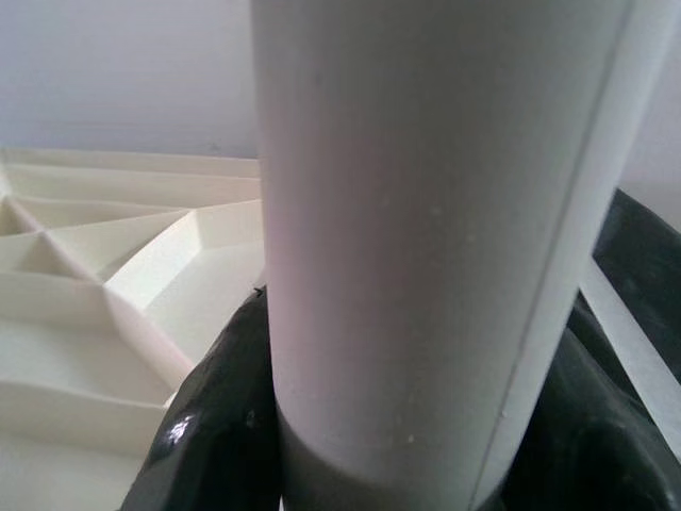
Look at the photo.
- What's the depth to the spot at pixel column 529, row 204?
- 4.8 centimeters
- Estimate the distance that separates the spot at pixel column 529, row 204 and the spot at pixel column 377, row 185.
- 1.7 centimeters
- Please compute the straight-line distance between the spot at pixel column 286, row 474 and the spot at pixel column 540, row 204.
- 5.0 centimeters
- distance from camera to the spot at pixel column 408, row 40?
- 4.2 centimeters
